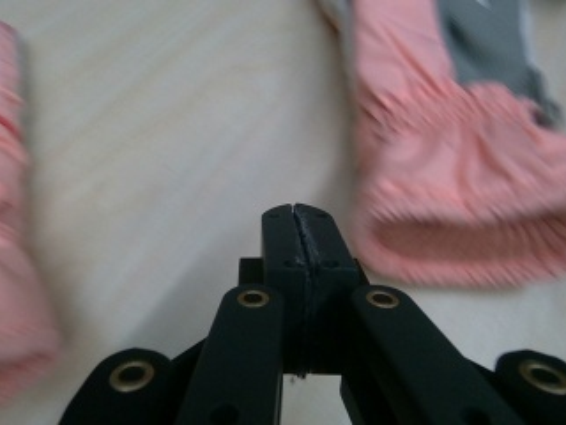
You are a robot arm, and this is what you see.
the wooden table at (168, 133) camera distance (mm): 183
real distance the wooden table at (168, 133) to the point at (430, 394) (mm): 164
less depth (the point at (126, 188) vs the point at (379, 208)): point at (379, 208)
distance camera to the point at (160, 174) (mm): 173
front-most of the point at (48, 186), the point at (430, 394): point at (430, 394)
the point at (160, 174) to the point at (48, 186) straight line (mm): 50
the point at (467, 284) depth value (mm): 163
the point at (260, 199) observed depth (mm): 172
